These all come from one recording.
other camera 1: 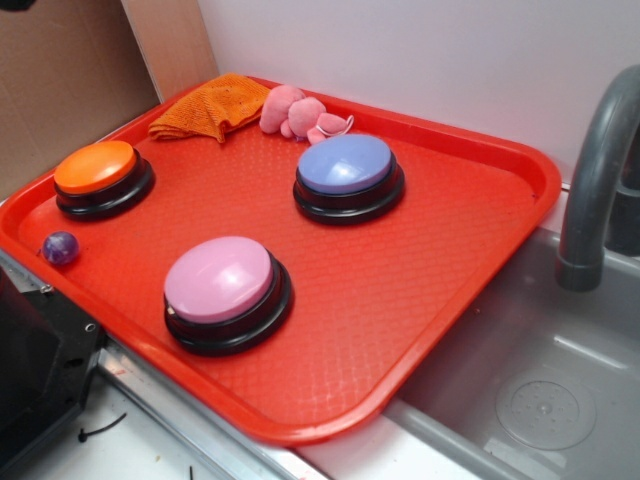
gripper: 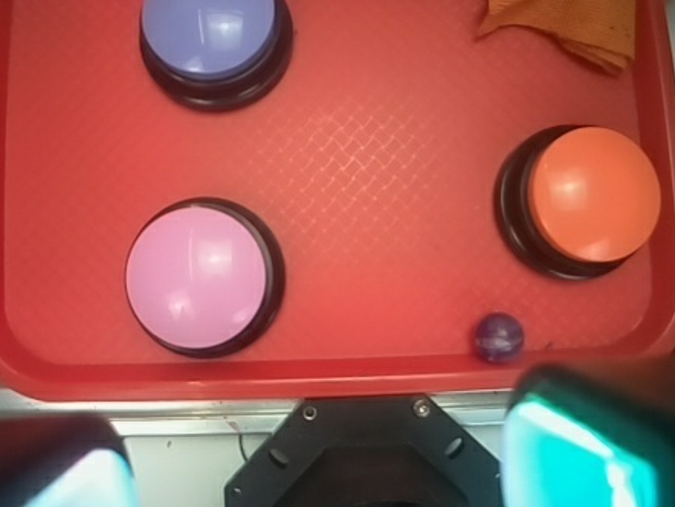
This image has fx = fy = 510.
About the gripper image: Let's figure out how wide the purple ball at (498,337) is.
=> 2.6 cm.
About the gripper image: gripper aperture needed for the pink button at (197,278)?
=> 6.4 cm.
